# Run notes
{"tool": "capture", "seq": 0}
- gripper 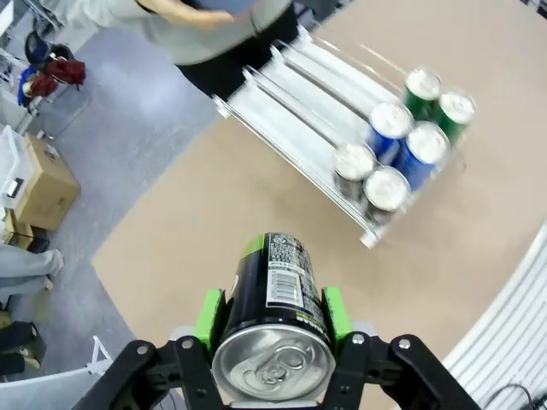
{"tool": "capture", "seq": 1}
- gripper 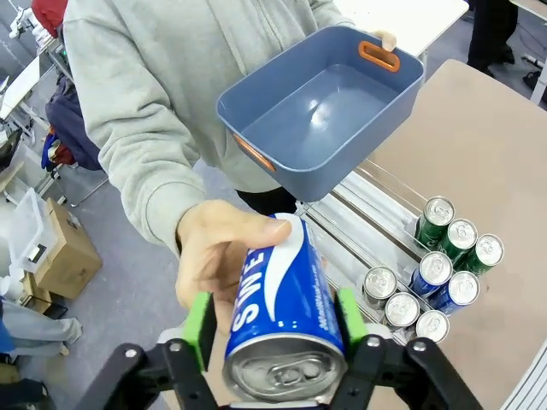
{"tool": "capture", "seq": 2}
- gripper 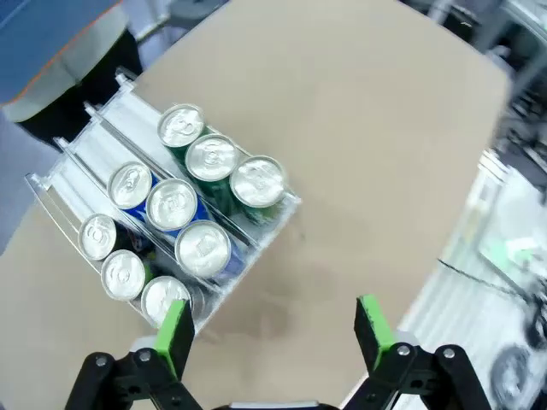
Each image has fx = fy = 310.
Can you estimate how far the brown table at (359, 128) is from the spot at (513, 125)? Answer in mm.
Around 1538 mm
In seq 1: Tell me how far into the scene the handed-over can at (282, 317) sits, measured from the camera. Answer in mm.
Around 109 mm
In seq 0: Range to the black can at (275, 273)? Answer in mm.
Around 141 mm
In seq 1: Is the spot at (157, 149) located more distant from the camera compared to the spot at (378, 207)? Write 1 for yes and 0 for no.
0
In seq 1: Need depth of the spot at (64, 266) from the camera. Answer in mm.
Around 1582 mm
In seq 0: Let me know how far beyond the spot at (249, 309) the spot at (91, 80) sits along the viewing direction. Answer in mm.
Around 1968 mm
